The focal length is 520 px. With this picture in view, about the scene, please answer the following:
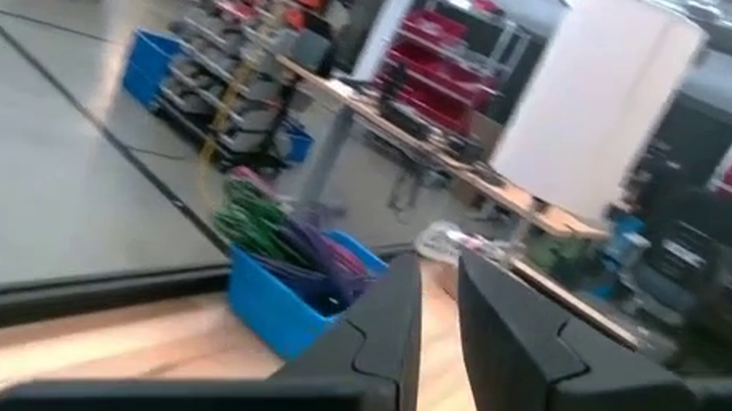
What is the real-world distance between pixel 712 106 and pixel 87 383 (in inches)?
195.55

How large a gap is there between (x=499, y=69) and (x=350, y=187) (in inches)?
99.95

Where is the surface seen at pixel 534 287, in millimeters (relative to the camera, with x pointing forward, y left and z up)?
(823, -273, -131)

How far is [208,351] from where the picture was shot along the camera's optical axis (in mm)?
385

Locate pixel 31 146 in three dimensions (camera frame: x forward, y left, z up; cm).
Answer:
(255.3, 160.3, 28.5)

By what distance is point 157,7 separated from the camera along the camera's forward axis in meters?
5.516

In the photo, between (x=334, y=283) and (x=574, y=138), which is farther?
(x=574, y=138)

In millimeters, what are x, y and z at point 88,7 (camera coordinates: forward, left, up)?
(5244, 2763, 1984)

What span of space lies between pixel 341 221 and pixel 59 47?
281.9 cm

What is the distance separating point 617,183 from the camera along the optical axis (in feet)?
2.008

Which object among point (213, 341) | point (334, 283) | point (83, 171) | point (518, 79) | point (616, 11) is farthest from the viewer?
point (518, 79)

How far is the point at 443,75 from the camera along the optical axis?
18.500ft

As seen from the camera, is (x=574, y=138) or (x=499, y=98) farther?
(x=499, y=98)

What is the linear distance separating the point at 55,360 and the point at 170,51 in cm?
397.9

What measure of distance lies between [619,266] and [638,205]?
956 mm

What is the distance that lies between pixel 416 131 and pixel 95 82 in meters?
2.575

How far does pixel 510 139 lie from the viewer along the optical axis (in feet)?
2.108

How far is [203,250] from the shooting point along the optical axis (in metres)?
2.378

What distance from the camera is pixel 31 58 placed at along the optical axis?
11.984ft

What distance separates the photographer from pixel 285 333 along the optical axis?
0.404 metres

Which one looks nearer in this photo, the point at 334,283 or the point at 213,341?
the point at 213,341

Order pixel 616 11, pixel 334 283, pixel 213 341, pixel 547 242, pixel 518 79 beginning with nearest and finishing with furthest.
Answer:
pixel 213 341 < pixel 334 283 < pixel 616 11 < pixel 547 242 < pixel 518 79

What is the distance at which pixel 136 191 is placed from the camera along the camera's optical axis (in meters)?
2.608
